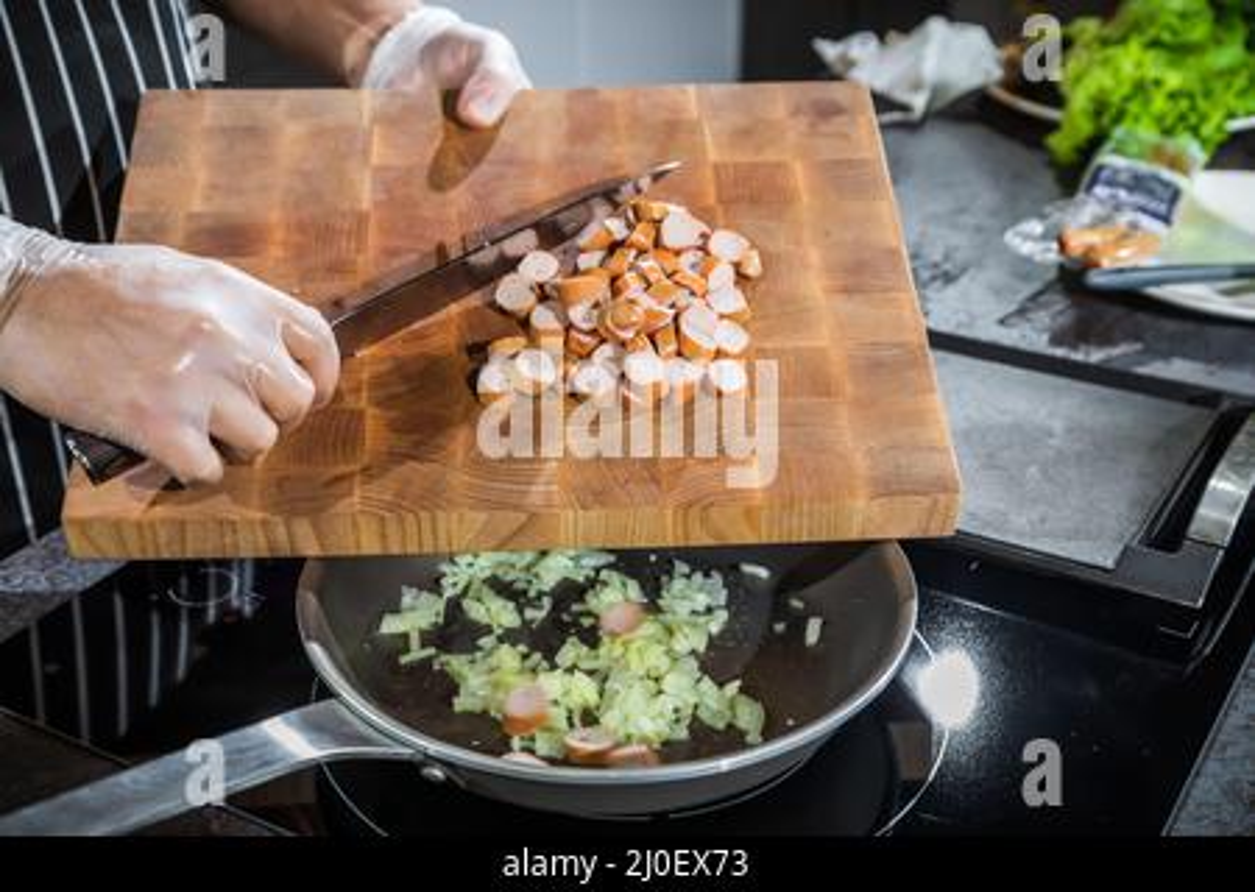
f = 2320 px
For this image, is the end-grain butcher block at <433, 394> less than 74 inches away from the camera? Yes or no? yes
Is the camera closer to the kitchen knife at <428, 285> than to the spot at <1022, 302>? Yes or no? yes
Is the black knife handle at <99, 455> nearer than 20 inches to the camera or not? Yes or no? no
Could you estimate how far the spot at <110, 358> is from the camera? Approximately 40.0 inches.
